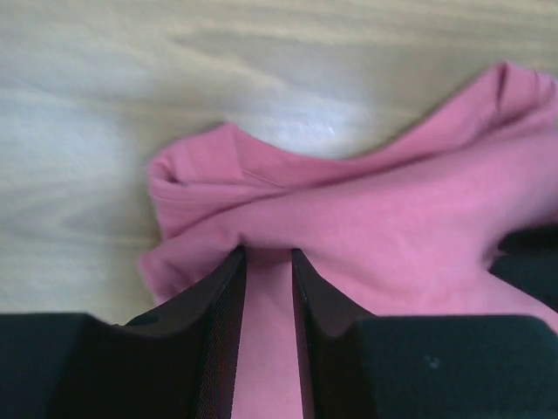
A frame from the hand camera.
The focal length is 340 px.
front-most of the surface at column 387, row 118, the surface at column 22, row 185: The surface at column 22, row 185.
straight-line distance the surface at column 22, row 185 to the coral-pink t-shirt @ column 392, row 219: 163mm.
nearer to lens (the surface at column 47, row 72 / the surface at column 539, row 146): The surface at column 47, row 72.
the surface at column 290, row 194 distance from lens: 161mm.
